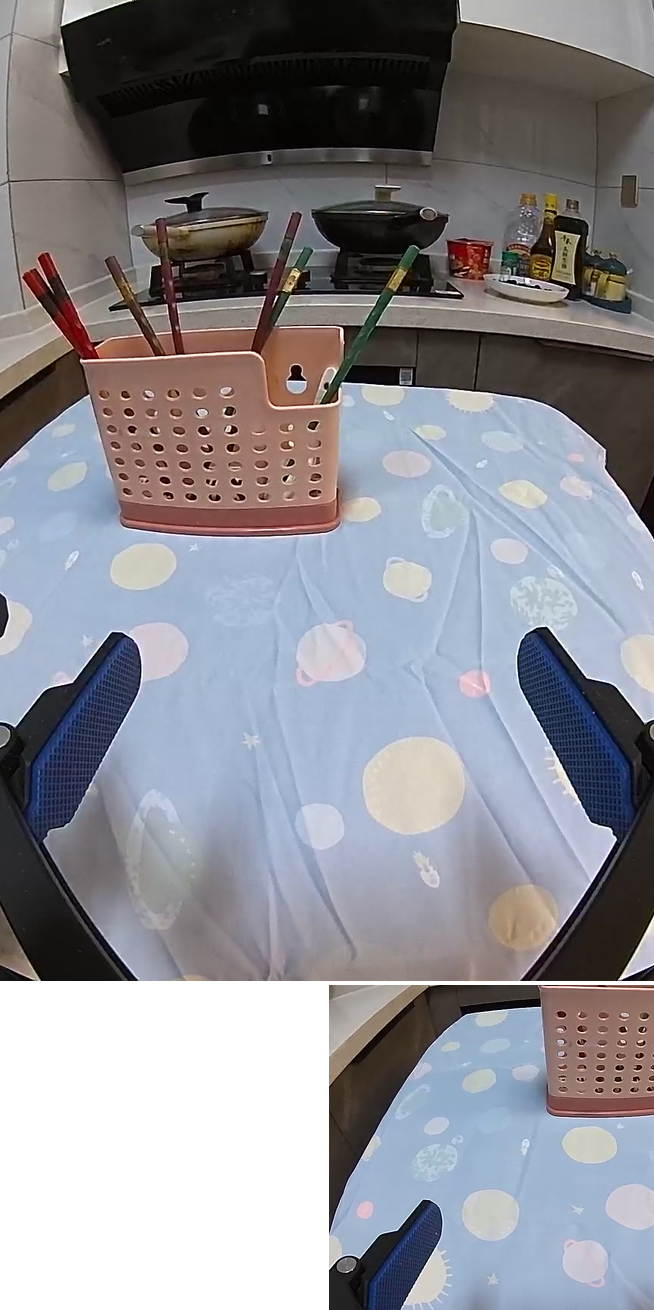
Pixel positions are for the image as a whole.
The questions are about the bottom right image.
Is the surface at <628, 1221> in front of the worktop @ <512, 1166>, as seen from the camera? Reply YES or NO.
YES.
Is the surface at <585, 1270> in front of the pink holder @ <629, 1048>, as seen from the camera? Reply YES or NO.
YES.
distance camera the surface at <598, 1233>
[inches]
8.8 in.
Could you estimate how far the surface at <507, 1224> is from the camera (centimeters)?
24.8 cm.
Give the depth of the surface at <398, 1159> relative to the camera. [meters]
0.326 m.
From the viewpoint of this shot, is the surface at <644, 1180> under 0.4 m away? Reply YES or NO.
YES.
